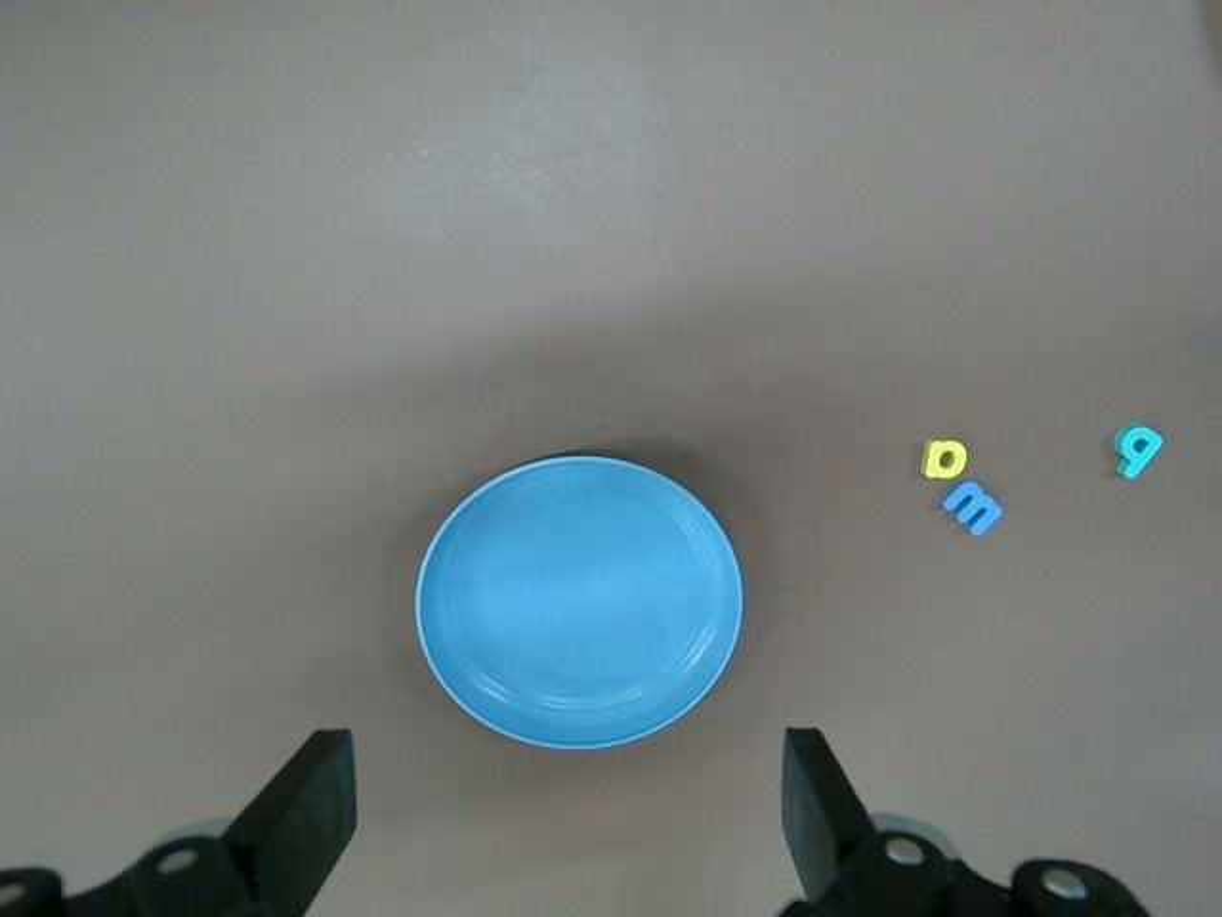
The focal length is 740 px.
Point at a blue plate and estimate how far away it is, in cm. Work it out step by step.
Position in the image: (579, 591)
Opposite edges: (417, 602), (741, 602)
Size in pixels = 741 - 417 = 324 px
Physical size: about 19.7 cm
Depth = focal length * physical size / size in pixels = 740 * 19.7 / 324 = 45.0 cm
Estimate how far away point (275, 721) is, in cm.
48.3
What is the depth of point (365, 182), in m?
0.394
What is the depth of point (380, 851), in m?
0.518
